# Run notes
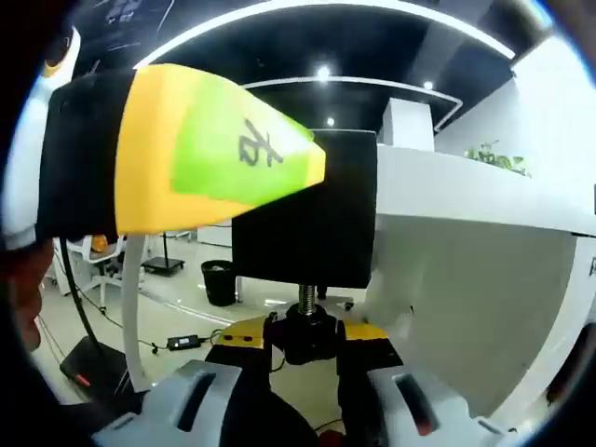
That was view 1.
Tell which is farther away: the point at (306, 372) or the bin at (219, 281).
The bin at (219, 281).

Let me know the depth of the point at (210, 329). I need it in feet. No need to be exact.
3 feet.

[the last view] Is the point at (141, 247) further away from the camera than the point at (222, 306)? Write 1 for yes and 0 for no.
0

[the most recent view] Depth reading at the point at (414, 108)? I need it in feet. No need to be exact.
8 feet.

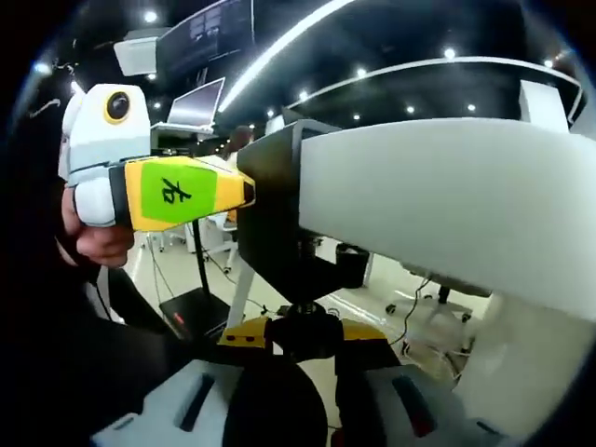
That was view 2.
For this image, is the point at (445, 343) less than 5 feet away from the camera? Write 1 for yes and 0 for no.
1

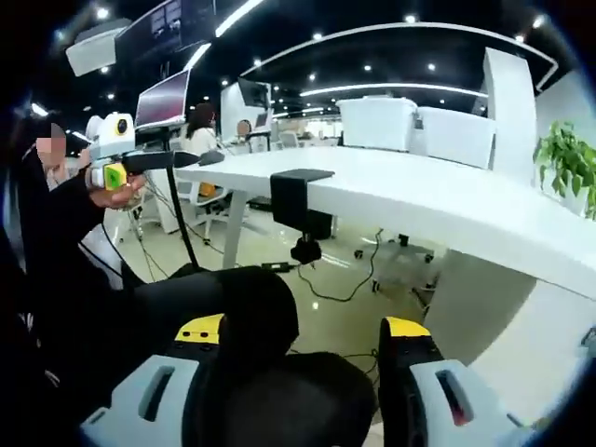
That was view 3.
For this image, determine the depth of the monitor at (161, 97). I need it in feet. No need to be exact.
2 feet.

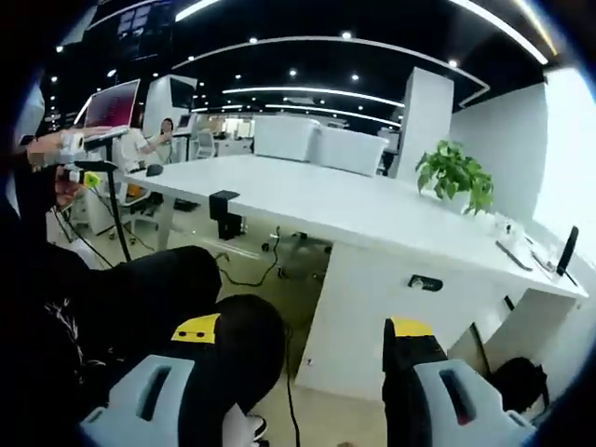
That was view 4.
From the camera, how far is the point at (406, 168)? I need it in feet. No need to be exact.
9 feet.

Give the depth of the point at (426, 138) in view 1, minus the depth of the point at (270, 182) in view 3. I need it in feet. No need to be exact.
8 feet.

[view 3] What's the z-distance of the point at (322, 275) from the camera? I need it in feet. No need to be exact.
4 feet.

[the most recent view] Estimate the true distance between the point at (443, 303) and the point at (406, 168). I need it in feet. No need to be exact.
10 feet.

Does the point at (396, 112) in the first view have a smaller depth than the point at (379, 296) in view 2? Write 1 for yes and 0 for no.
0

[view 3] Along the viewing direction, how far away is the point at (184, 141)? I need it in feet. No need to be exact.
5 feet.

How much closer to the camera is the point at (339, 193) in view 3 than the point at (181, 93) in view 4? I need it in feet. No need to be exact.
4 feet.

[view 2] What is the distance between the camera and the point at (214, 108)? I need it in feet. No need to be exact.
2 feet.

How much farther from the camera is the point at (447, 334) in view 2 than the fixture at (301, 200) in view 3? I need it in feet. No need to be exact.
2 feet.

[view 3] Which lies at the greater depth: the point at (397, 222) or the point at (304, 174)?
The point at (304, 174).

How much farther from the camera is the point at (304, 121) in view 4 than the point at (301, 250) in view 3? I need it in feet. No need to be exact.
3 feet.

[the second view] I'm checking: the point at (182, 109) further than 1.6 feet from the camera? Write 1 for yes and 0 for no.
1

